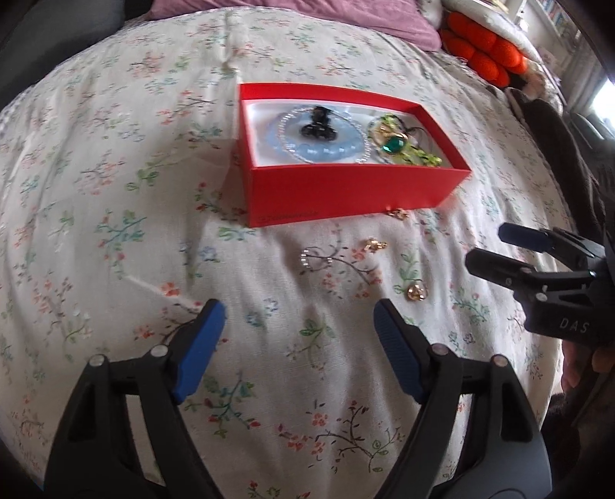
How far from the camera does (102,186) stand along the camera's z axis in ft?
0.457

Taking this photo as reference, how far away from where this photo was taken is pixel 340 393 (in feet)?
0.392

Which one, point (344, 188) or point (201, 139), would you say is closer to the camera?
point (344, 188)

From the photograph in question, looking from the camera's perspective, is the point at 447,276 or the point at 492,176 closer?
the point at 447,276

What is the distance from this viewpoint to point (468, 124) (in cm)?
29.7

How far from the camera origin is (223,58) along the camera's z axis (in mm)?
228

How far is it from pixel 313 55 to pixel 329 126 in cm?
21.7

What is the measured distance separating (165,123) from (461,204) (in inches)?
12.05

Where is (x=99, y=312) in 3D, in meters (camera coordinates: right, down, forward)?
(-0.126, 0.045, 0.106)

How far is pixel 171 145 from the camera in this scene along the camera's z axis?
0.545 feet

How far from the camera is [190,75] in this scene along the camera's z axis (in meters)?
0.212

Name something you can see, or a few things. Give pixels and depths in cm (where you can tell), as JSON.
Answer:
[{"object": "red box", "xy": [346, 195], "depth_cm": 14.9}, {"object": "gold ring", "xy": [415, 292]}, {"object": "small silver ring", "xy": [312, 258]}, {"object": "box wall", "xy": [393, 189], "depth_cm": 15.5}, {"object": "dark garment", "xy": [557, 127]}]

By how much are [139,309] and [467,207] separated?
0.303 m

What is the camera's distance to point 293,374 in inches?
4.75

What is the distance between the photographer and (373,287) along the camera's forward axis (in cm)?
15.5

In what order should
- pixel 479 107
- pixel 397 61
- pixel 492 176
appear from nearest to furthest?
pixel 492 176
pixel 397 61
pixel 479 107

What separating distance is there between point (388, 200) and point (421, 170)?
36 millimetres

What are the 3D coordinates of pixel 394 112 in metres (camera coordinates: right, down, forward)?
(0.093, -0.124, 0.188)
